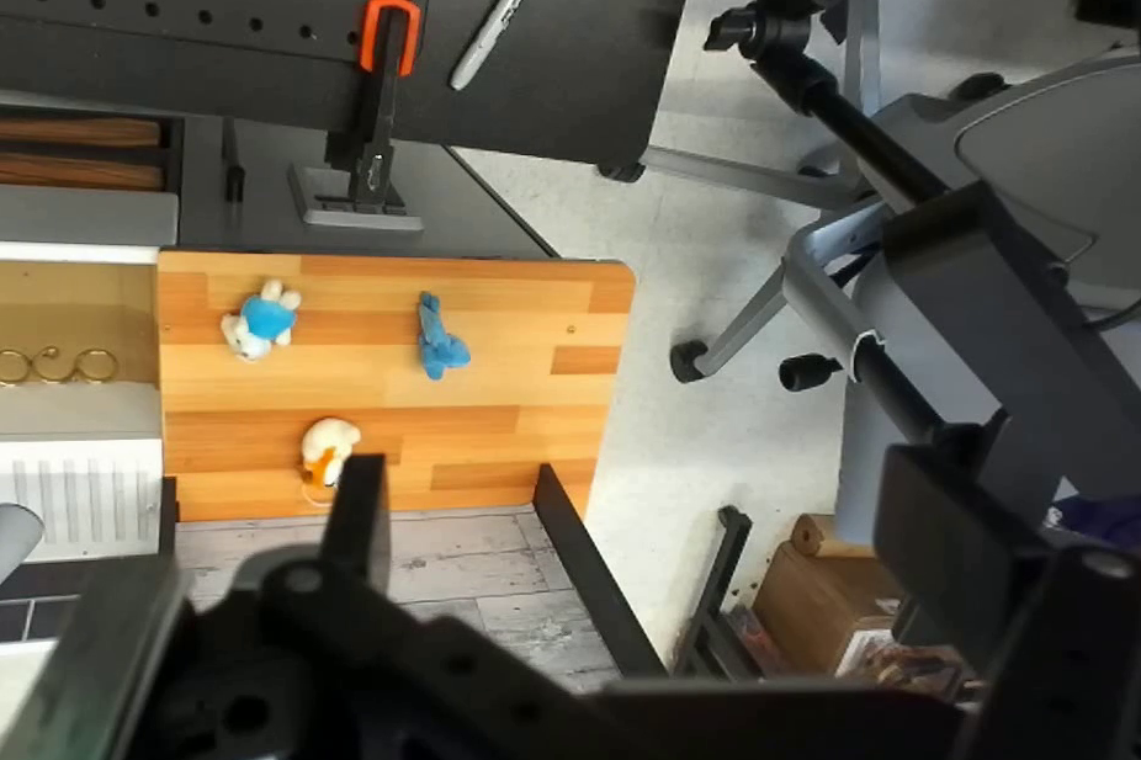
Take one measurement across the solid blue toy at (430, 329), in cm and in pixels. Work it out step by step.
Actual size ≈ 5.8 cm
Endpoints: (419, 307), (450, 367)
Apparent size = sqrt((450 - 419)^2 + (367 - 307)^2) = 68 px
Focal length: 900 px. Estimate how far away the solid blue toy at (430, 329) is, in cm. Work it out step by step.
Depth = focal length * actual size / apparent size = 900 * 5.8 / 68 = 76.8 cm
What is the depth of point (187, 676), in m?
0.106
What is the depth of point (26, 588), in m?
0.748
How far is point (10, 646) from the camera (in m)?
0.701
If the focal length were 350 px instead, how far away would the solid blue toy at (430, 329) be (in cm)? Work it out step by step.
Depth = focal length * actual size / apparent size = 350 * 5.8 / 68 = 29.9 cm
